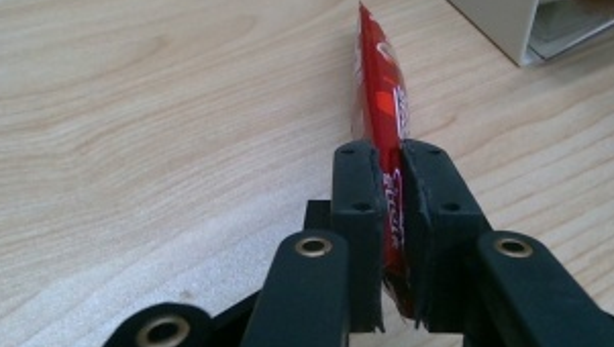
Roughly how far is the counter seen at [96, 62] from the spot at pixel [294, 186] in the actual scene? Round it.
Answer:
10 centimetres
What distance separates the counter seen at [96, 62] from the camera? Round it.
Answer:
19 centimetres
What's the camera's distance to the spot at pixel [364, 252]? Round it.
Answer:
8 centimetres
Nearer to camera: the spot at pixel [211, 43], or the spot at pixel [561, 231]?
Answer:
The spot at pixel [561, 231]
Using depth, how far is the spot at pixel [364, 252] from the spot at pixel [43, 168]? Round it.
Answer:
13 centimetres
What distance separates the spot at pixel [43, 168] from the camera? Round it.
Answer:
16 centimetres
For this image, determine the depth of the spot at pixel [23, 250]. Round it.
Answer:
14 centimetres
